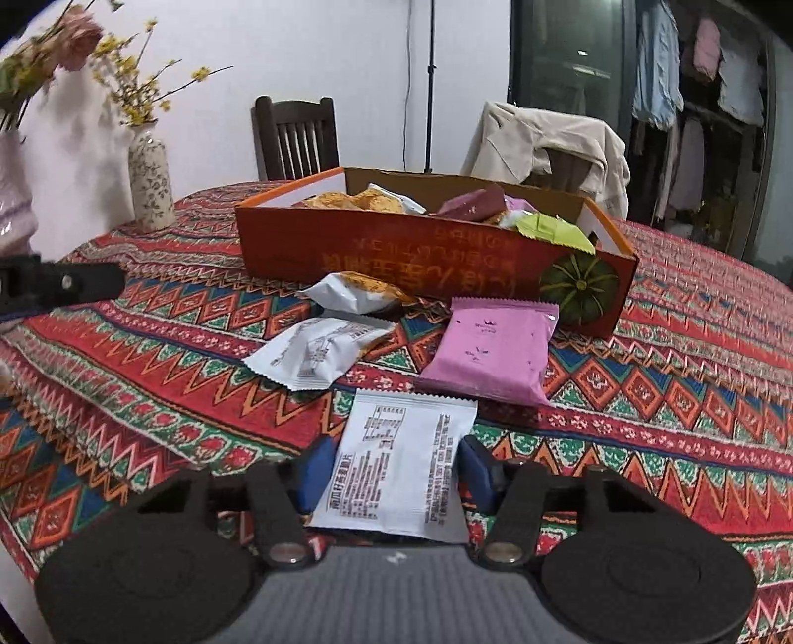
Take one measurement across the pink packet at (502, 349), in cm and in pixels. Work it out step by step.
Actual size ~ 6.4 cm
Opposite edges: (440, 343), (547, 355)
Size in pixels = sqrt((547 - 440)**2 + (355 - 343)**2) = 108 px
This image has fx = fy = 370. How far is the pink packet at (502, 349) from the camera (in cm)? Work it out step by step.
Depth = focal length * actual size / size in pixels = 370 * 6.4 / 108 = 21.9 cm
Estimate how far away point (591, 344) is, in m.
0.249
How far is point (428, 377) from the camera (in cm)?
19.9
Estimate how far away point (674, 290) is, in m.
0.348
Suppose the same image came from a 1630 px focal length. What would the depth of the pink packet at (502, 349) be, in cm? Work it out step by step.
Depth = focal length * actual size / size in pixels = 1630 * 6.4 / 108 = 96.6 cm
